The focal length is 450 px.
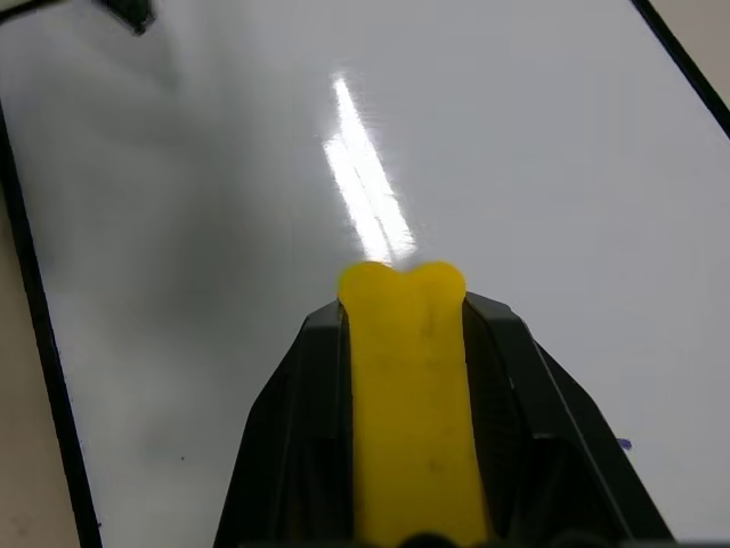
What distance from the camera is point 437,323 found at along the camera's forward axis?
0.091m

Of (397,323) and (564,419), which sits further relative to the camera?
(397,323)

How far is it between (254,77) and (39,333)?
93mm

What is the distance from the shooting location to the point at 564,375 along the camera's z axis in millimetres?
71

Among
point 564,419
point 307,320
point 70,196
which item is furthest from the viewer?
point 70,196

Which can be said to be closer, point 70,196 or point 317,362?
point 317,362

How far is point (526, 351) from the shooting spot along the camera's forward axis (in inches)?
2.88

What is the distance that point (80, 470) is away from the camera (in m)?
0.107

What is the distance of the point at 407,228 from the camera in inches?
4.92

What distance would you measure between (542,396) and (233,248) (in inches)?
3.41

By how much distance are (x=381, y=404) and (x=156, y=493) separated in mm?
63

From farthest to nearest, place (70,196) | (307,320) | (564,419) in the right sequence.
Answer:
(70,196) > (307,320) > (564,419)

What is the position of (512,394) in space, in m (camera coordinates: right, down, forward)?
(0.023, 0.018, 0.066)

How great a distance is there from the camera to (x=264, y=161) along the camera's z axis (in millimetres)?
129

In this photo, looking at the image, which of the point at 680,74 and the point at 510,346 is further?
the point at 680,74

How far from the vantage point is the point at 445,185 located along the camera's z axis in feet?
0.421

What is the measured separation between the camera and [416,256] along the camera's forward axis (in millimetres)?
123

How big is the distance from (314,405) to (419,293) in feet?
0.124

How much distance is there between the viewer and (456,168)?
130 mm

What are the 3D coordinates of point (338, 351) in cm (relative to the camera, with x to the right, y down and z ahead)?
(-0.4, 1.3, 7.6)

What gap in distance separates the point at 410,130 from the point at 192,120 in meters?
0.064

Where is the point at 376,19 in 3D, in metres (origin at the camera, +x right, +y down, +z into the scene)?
(0.006, -0.080, 0.140)

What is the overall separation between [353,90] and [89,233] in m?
0.085
